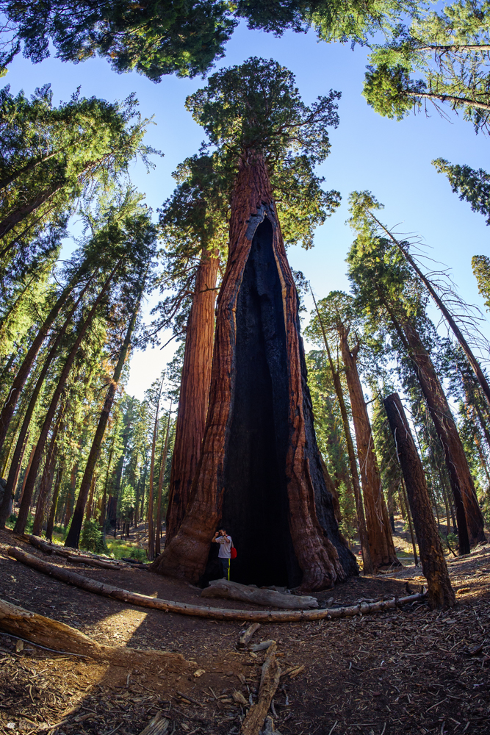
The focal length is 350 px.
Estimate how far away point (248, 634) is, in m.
3.984
